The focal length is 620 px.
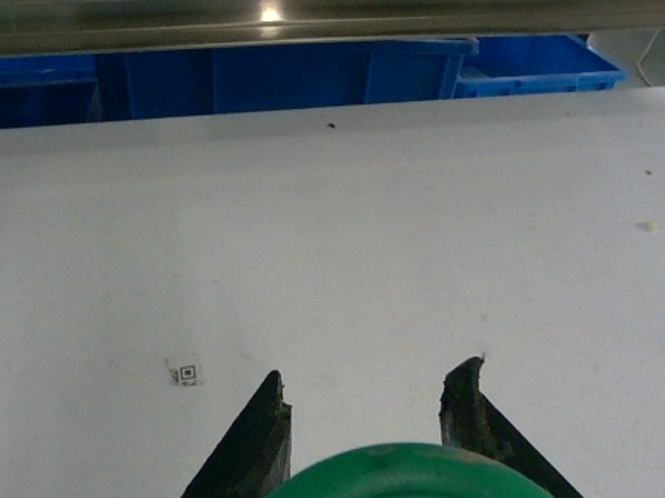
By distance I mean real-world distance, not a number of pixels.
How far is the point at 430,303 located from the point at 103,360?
18.3 cm

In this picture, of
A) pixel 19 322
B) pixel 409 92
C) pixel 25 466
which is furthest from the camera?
pixel 409 92

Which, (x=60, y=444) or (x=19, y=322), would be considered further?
(x=19, y=322)

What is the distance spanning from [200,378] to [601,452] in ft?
0.665

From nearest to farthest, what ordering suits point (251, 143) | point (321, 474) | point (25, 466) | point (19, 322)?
point (321, 474)
point (25, 466)
point (19, 322)
point (251, 143)

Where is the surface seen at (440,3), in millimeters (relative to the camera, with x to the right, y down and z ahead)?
(69, -158, 401)

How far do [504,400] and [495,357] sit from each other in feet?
0.086

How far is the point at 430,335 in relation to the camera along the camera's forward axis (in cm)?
34.7

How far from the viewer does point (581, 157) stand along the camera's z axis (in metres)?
0.470

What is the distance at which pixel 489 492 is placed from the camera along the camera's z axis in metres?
0.074

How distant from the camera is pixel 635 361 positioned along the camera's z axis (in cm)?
34.7

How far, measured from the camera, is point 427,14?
0.406 metres

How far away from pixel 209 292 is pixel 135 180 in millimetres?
113

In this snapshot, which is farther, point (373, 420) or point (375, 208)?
point (375, 208)

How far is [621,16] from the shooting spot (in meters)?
0.441

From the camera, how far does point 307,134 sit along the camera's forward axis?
0.463 m

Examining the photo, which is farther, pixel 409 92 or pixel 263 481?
pixel 409 92

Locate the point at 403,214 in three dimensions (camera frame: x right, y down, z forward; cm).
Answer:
(4.6, -2.3, 41.2)

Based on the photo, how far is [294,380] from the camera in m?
0.320

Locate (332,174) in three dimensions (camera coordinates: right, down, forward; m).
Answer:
(-0.001, -0.052, 0.434)

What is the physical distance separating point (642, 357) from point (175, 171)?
312mm

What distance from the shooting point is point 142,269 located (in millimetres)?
361

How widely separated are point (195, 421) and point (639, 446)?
0.220 metres
